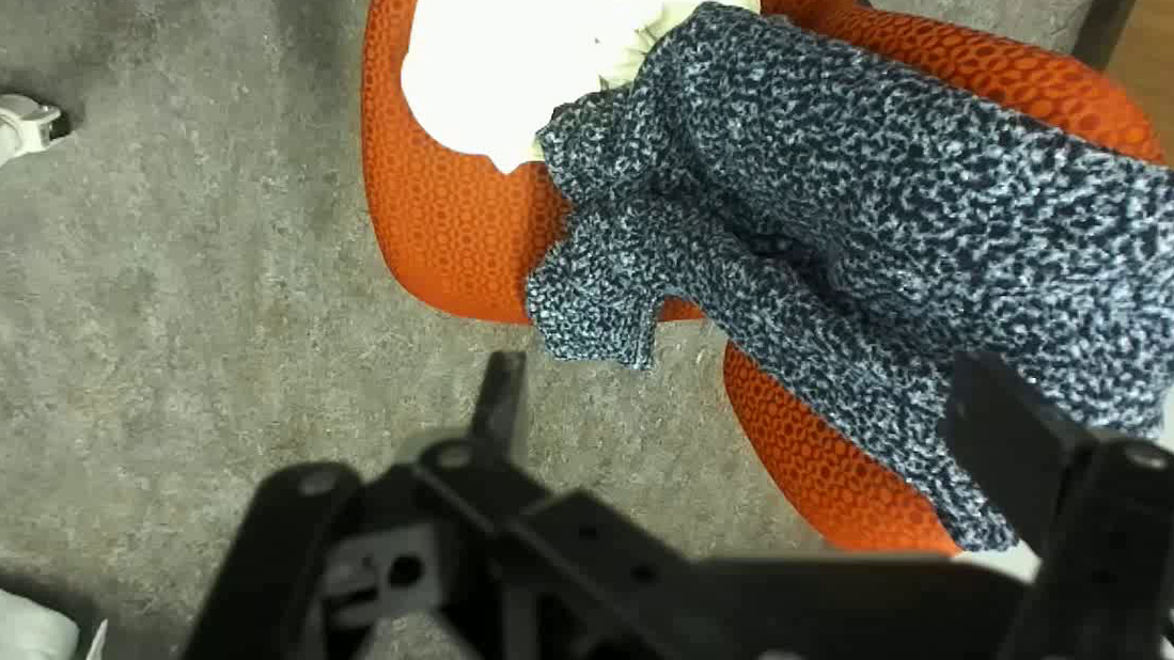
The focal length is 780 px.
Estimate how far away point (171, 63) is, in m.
1.230
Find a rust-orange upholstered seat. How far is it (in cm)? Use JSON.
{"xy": [467, 218], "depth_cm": 96.0}
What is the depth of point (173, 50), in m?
1.220
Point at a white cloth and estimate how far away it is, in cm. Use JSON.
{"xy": [11, 629], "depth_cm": 173.3}
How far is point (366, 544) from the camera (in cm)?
10.9
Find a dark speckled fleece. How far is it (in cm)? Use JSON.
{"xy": [890, 229], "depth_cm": 53.8}
